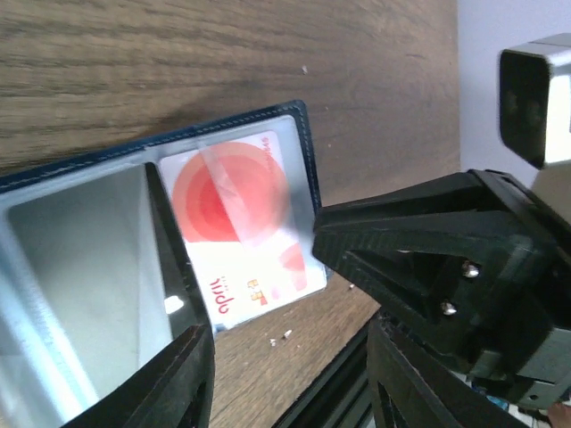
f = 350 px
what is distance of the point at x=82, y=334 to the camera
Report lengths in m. 0.123
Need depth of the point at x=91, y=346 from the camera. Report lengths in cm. 12.6
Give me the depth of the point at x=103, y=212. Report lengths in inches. 5.1
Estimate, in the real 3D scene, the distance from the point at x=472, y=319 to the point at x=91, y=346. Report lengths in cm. 14.9
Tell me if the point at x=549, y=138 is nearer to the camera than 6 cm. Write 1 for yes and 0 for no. 0
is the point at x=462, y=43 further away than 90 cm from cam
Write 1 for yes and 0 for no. 0
